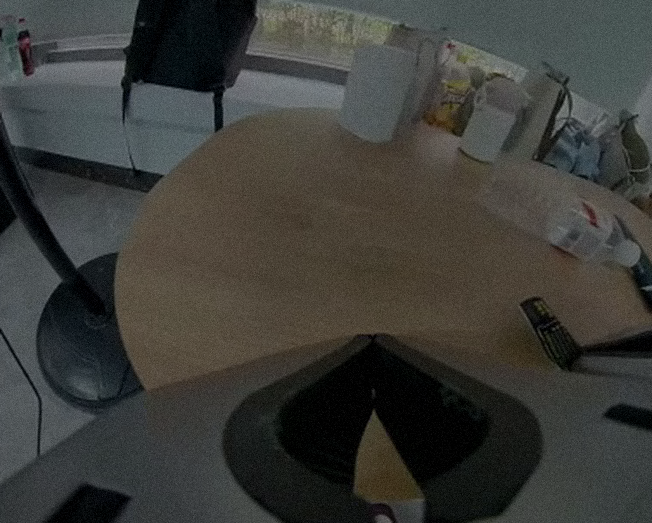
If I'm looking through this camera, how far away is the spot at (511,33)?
It's roughly 17.3 inches from the lens.
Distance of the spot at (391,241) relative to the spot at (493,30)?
30.0 inches or so.
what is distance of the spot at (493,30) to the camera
Approximately 17.6 inches.
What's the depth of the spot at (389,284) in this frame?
It's roughly 7.3 inches from the lens.
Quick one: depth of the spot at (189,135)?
Close to 24.9 inches.
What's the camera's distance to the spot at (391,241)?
Close to 8.4 inches.
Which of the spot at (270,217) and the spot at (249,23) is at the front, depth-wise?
The spot at (270,217).
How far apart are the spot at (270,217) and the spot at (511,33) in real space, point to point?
Estimated: 32.9 inches.
